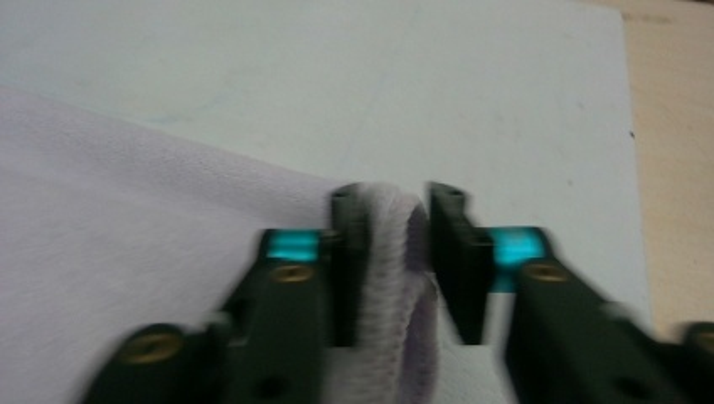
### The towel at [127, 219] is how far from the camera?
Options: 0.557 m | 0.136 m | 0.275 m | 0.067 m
0.136 m

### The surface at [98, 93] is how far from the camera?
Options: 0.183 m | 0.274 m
0.183 m

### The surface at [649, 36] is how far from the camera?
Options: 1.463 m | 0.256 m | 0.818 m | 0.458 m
0.256 m

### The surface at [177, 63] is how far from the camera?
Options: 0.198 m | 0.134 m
0.198 m

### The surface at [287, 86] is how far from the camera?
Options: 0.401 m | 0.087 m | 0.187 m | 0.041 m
0.187 m

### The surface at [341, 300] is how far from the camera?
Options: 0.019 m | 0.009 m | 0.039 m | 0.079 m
0.079 m

